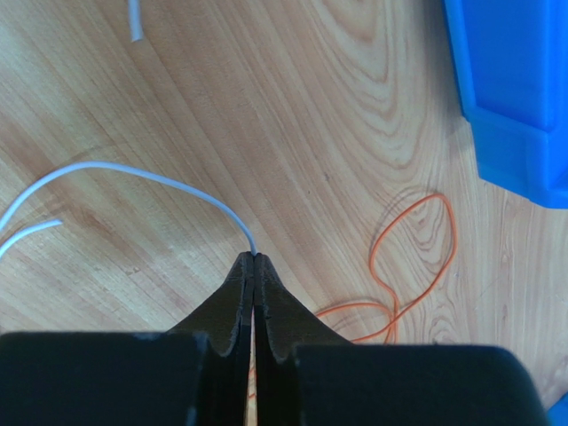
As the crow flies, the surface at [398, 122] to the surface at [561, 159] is 6.3 cm.
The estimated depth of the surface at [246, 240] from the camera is 16.5 cm.
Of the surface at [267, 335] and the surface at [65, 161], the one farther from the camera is the surface at [65, 161].
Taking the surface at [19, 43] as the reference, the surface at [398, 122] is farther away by 8.4 cm.
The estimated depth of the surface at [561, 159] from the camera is 15.1 cm.
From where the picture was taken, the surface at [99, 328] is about 14.8 cm away.
